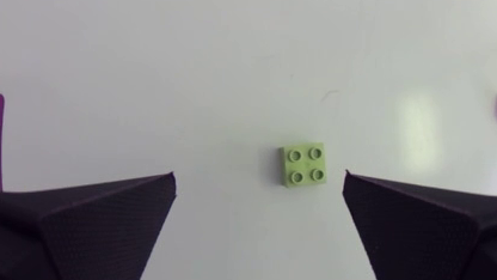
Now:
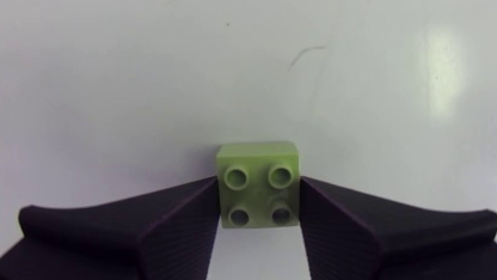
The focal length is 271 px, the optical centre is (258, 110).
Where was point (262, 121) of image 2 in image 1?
[308, 127]
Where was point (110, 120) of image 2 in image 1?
[218, 123]
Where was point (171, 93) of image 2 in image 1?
[260, 110]
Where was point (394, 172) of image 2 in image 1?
[378, 160]
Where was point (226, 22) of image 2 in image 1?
[291, 75]
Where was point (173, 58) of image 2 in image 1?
[262, 91]
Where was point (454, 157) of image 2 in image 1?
[413, 153]
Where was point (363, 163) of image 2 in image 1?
[361, 153]
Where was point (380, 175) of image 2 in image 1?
[370, 160]
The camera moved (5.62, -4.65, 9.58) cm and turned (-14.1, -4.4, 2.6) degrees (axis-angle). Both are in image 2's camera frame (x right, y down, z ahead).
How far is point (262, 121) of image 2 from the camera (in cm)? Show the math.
In image 1: (308, 127)
Lens distortion: small
Corrected for the turn = (308, 127) rotated by (14.1, 4.4, -2.6) degrees = (330, 57)
Shift in x = 330 − 262 = 68 px
Pixels from centre = 330 − 258 = 72 px
Depth = (focal length × move right − pixels from centre × move ahead) / shift = (271 × 5.62 − 72 × 9.58) / 68 = (1523.02 − 689.76) / 68 = 833.26 / 68 = 12.3 cm
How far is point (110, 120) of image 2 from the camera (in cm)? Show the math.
In image 1: (218, 123)
Lens distortion: too large to triangulate
Depth by eye ≈ 11.9 cm
